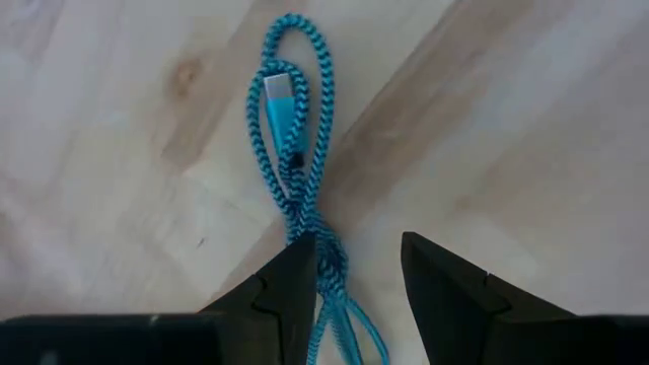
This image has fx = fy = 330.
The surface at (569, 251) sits 13 cm from the camera.
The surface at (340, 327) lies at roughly 14 cm from the camera.
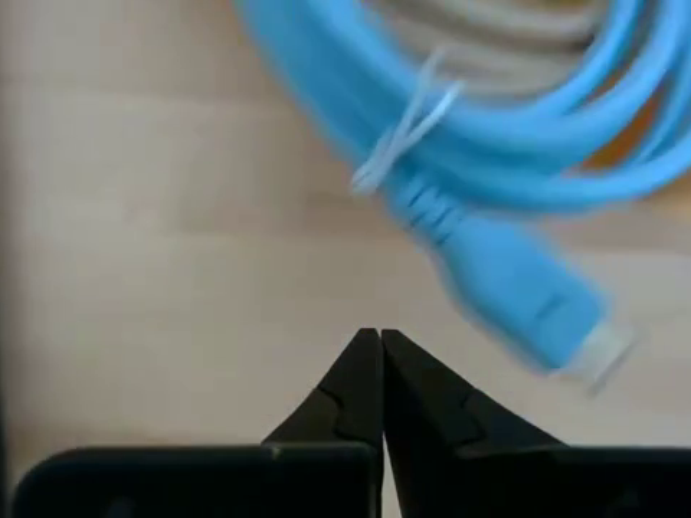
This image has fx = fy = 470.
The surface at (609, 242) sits 18 cm from the camera.
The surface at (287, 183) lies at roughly 17 cm from the camera.
